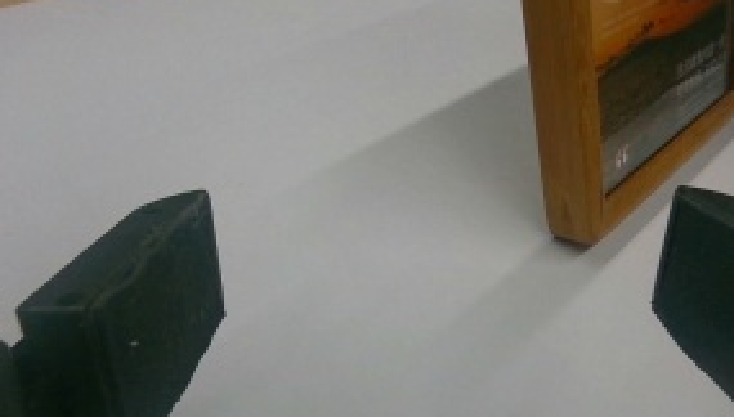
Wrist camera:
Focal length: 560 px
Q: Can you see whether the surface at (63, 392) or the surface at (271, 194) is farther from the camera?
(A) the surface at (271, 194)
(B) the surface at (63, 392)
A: (A) the surface at (271, 194)
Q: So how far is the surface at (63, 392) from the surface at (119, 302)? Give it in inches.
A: 0.5 inches
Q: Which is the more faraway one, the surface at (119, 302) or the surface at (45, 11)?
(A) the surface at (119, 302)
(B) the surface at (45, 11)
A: (B) the surface at (45, 11)
